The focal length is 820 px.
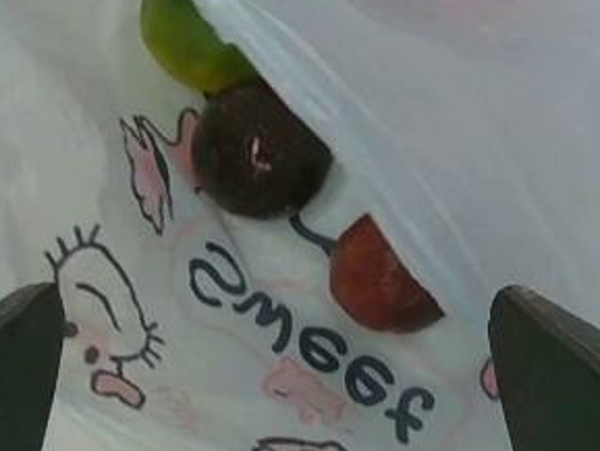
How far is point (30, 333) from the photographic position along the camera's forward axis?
131 millimetres

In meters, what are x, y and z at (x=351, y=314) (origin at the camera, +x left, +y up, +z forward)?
(-0.021, -0.037, 0.351)

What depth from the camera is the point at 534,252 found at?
375 mm

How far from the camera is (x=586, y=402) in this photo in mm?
105

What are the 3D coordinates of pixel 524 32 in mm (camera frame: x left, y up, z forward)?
(-112, 99, 413)

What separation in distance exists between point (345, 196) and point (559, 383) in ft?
0.919

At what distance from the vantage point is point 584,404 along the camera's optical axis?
106 mm

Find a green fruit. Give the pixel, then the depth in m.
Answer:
(189, 34), 0.374 m

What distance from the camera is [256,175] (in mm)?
351

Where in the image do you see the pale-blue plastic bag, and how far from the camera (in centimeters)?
(542, 59), 40.9 centimeters

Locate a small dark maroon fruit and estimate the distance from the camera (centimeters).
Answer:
(260, 148), 34.8 centimeters

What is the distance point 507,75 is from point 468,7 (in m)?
0.043

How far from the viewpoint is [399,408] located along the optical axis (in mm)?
354

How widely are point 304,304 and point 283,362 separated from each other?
0.102ft

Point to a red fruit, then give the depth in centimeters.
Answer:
[385, 277], 33.5 centimeters

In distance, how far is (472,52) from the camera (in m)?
0.411

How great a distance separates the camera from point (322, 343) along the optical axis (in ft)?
1.204

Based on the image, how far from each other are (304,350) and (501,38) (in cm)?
18.6
